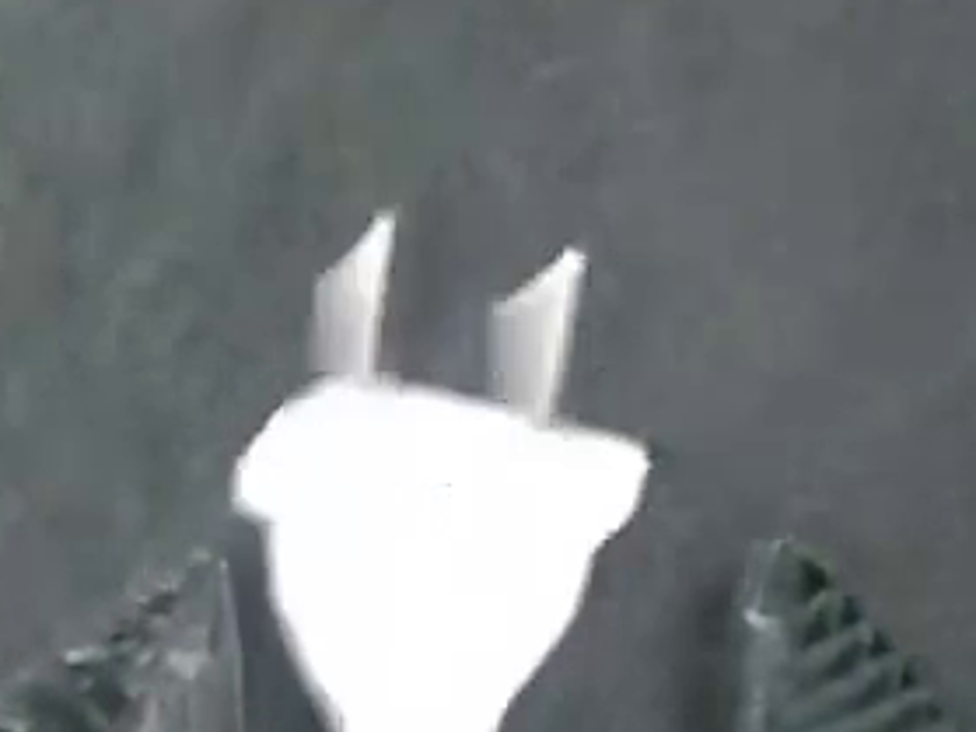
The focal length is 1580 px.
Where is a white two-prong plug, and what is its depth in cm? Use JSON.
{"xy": [432, 516], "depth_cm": 11.0}
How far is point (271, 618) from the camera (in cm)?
12.0
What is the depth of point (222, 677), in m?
0.12
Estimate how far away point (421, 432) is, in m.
0.11
